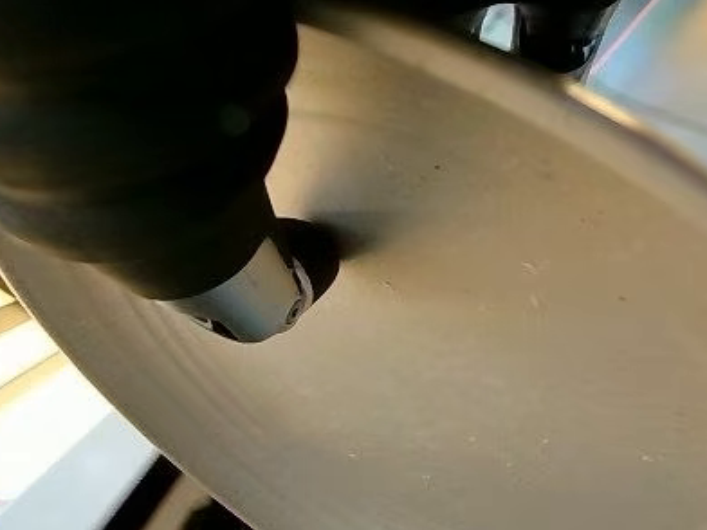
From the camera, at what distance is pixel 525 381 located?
0.376ft

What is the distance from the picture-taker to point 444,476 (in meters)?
0.16

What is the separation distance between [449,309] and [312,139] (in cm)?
4.3

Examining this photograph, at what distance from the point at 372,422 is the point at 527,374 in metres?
0.06

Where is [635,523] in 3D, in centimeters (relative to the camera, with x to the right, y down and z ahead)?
(6.2, 5.6, 12.0)

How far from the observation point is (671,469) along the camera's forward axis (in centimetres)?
10.5

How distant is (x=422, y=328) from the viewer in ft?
0.40

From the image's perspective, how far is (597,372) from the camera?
10.1 centimetres

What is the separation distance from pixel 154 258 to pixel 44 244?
0.01 m

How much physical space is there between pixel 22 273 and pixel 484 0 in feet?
0.51

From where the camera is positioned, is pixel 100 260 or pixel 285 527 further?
pixel 285 527

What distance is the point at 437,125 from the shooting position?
0.256 ft

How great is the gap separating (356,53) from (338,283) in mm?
62

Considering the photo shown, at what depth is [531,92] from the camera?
6.0 cm

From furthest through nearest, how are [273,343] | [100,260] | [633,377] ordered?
[273,343] > [633,377] > [100,260]

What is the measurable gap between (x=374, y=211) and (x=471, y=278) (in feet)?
0.07

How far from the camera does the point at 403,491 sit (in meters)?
0.18

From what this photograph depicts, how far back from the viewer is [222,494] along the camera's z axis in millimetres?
217

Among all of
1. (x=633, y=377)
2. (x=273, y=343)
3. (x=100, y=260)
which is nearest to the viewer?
(x=100, y=260)

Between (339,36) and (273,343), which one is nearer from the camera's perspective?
(339,36)

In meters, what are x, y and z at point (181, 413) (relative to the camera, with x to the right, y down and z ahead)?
(-0.062, 0.054, 0.201)

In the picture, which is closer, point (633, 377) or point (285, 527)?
point (633, 377)

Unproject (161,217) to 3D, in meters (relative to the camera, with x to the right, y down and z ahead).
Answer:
(-0.020, -0.005, 0.061)
